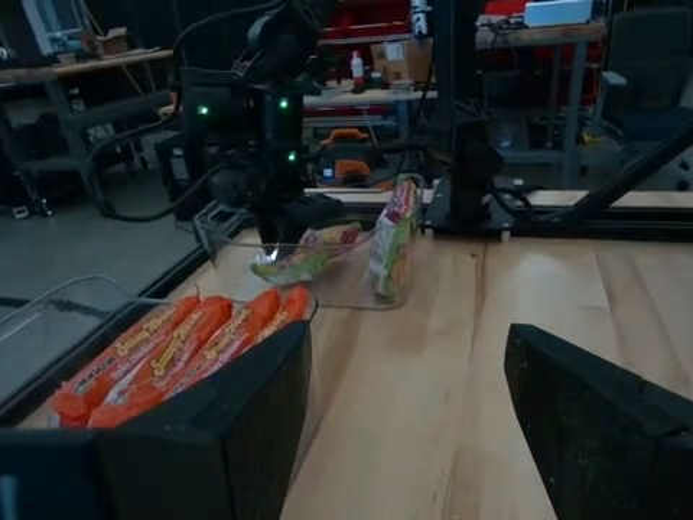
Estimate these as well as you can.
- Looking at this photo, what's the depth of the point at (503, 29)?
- 2.278 metres.
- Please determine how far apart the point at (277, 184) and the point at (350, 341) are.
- 0.191 metres.
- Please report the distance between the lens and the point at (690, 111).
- 2.674 metres.
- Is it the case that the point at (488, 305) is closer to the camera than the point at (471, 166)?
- Yes.
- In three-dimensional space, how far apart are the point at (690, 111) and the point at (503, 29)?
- 1.371 metres.
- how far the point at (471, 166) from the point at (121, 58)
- 3.729 metres.
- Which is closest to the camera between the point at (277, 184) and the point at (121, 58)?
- The point at (277, 184).
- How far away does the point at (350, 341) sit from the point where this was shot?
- 0.488 metres.
